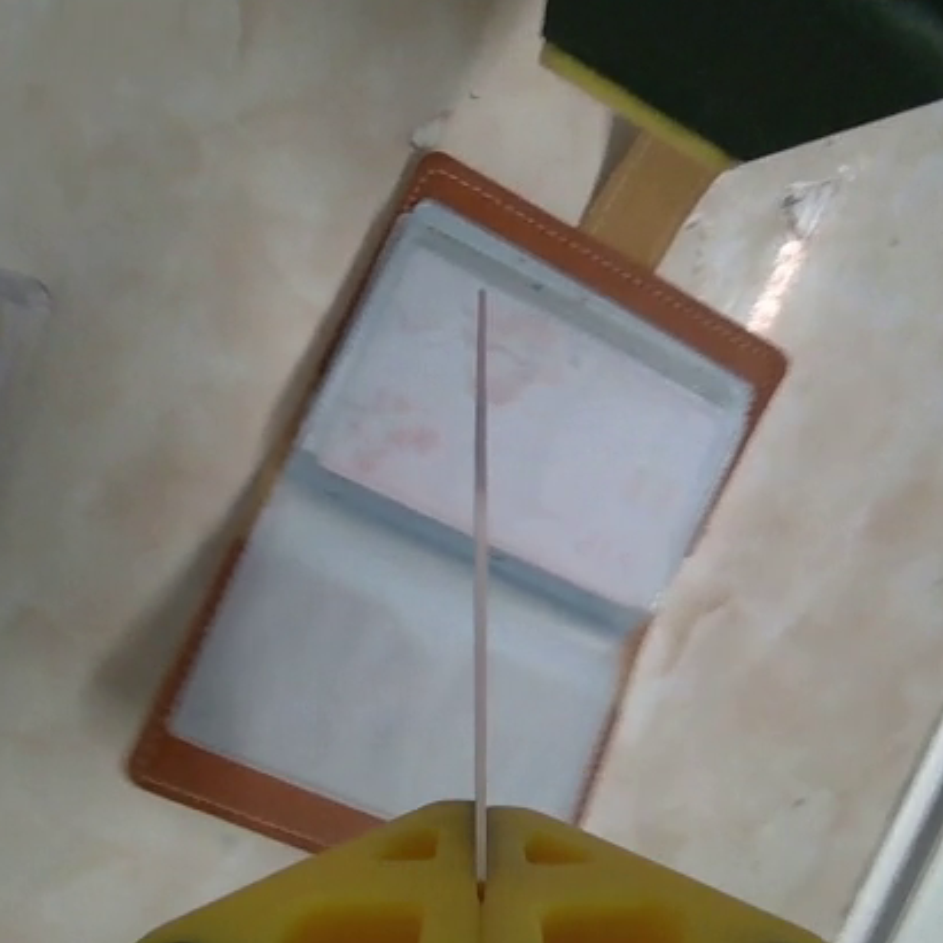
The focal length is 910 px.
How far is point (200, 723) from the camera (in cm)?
19.3
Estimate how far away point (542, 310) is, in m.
0.211
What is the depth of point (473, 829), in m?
0.083
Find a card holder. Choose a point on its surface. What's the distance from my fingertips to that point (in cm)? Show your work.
Where the fingertips would meet: at (483, 853), depth ≈ 9.4 cm
Card holder: at (560, 448), depth ≈ 21.3 cm
Ahead = object depth - fingertip depth = 21.3 - 9.4 = 11.9 cm
Right of the fingertips ≈ 1.9 cm
Down from the fingertips ≈ -5.2 cm
Straight-line distance = sqrt(ahead^2 + right^2 + down^2) = sqrt(11.9^2 + 1.9^2 + (-5.2)^2) = 13.1 cm
